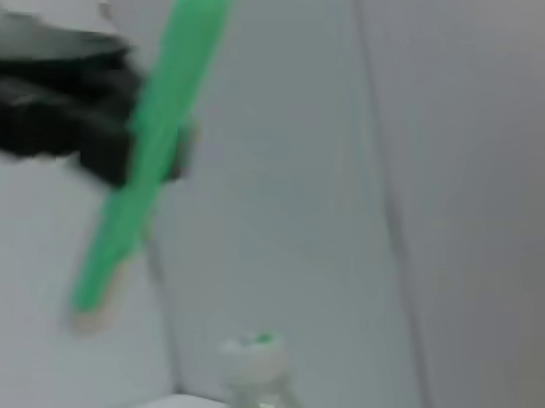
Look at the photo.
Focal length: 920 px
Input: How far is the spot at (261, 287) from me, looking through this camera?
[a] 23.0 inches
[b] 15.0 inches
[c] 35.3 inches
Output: c
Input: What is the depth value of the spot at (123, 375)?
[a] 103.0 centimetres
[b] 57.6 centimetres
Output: a
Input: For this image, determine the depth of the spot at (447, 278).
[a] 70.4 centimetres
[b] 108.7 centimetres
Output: a
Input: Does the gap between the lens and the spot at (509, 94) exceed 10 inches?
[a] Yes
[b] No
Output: a
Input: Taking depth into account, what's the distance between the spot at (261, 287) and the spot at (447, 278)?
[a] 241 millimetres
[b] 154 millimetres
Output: a
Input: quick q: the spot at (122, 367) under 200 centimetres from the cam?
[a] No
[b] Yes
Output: b
